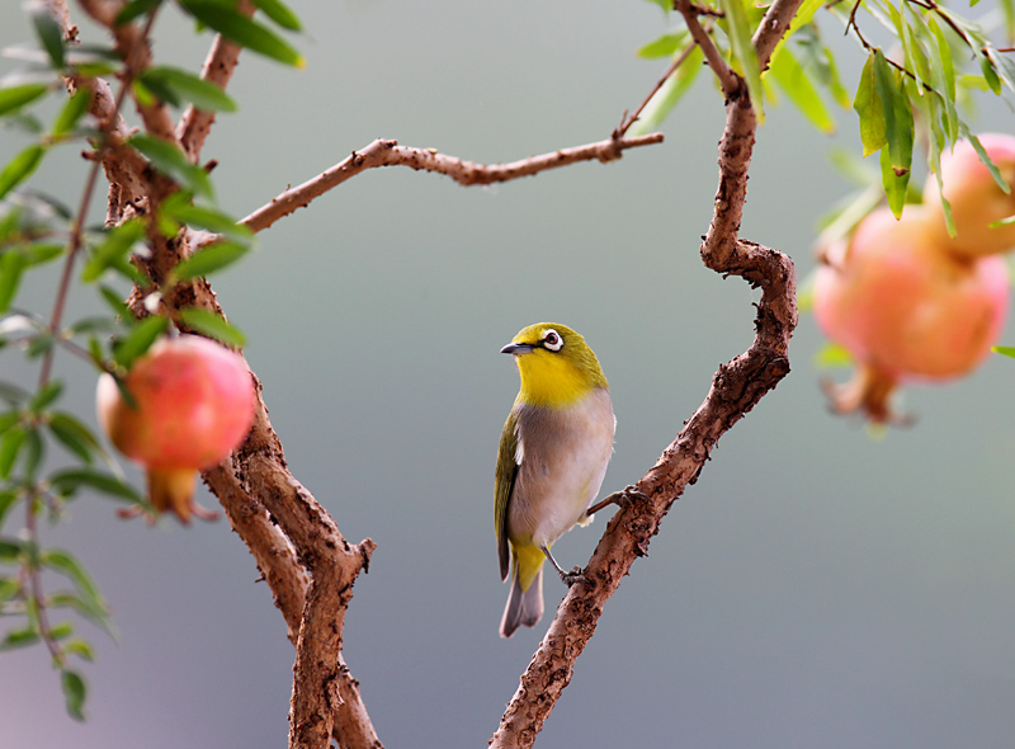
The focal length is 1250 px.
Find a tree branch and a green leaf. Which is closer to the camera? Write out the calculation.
Tree branch: at (434, 164), depth ≈ 50.4 cm
Green leaf: at (870, 109), depth ≈ 39.9 cm
Compare the depths: 39.9 < 50.4
Answer: green leaf
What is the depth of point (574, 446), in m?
0.69
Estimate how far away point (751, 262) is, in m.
0.50
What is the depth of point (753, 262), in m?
0.50
